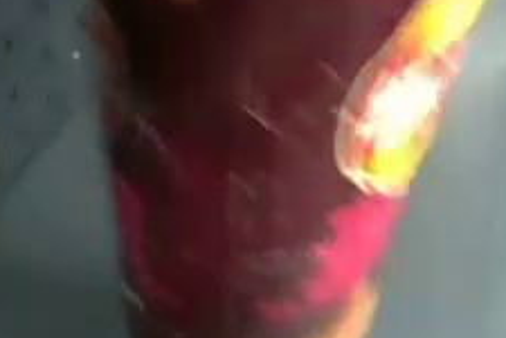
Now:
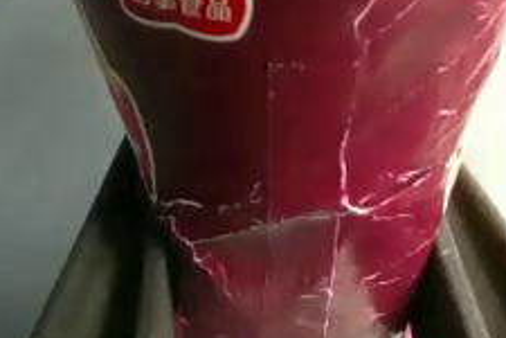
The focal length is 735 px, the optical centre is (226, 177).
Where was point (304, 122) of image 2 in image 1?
on the gripper
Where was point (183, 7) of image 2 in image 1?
on the gripper
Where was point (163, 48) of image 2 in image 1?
on the gripper
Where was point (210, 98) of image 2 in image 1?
on the gripper
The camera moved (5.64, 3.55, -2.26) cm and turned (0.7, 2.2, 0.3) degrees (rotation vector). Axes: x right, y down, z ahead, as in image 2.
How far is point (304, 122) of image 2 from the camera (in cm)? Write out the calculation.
Match in image 1: it moves with the camera, so can't triangulate
Estimated depth: about 6.8 cm
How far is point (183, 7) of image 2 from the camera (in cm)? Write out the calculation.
Match in image 1: it moves with the camera, so can't triangulate
Estimated depth: about 6.2 cm
